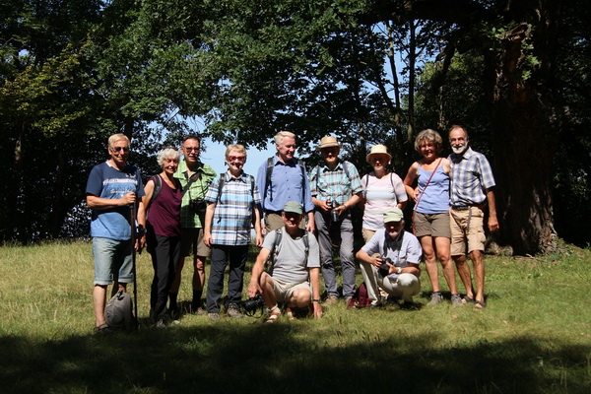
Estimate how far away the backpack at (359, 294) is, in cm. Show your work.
Opposite edges: (362, 282), (362, 308)
Actual size ≈ 30.4 cm
Size in pixels = 308 - 282 = 26 px
Focal length ≈ 630 px
Depth = focal length * actual size / size in pixels = 630 * 30.4 / 26 = 736.6 cm
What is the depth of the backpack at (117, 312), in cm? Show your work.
Opposite edges: (119, 290), (119, 328)
Actual size ≈ 36.4 cm
Size in pixels = 328 - 290 = 38 px
Depth = focal length * actual size / size in pixels = 630 * 36.4 / 38 = 603.5 cm
